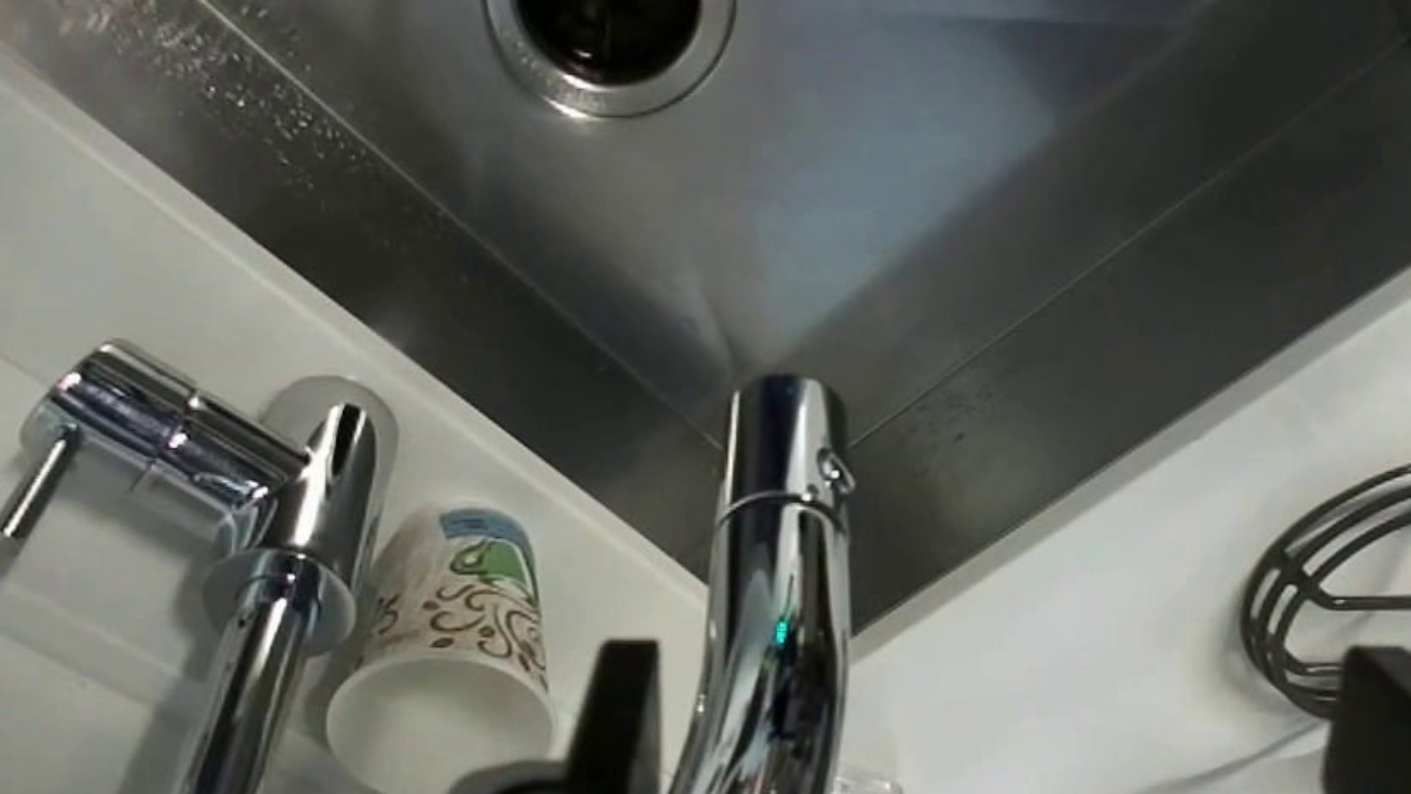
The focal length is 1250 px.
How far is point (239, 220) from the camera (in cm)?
56.9
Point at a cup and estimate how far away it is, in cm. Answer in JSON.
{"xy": [443, 704], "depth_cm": 49.1}
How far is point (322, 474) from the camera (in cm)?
48.0
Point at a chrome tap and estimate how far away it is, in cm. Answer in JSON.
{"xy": [754, 772], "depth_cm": 22.3}
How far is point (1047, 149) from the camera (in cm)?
68.7
